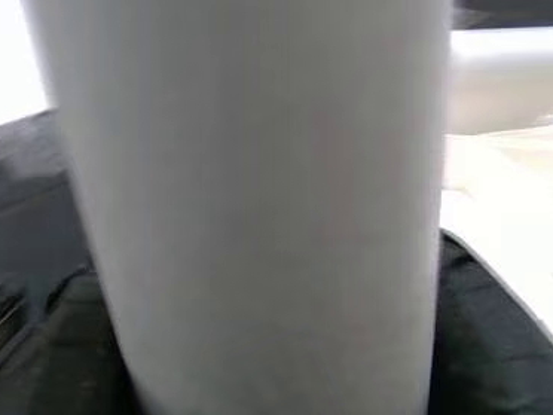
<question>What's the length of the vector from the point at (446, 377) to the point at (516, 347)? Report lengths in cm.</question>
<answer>~0.8 centimeters</answer>
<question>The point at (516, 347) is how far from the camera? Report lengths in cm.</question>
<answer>~6.5 centimeters</answer>
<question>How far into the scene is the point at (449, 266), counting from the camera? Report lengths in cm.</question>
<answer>~7.5 centimeters</answer>
